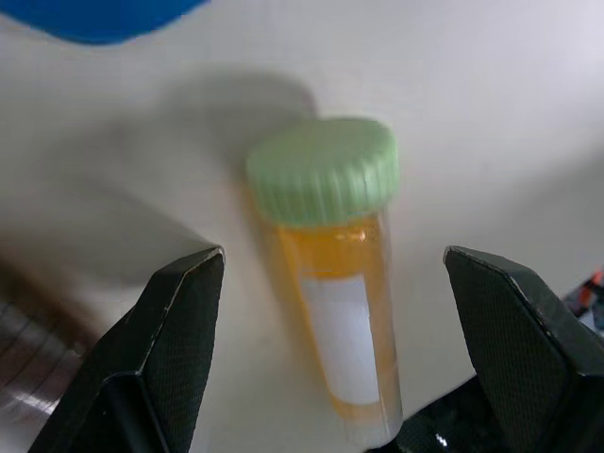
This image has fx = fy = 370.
Input: Report the depth value at the surface at <267, 71>. Measure in millimetres. Format: JSON
Output: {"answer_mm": 88}
Input: Using depth, how far is the pale green cap at pixel <325, 172> from the surface at <304, 86>? Measure in millimetres. Format: JSON
Output: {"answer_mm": 32}
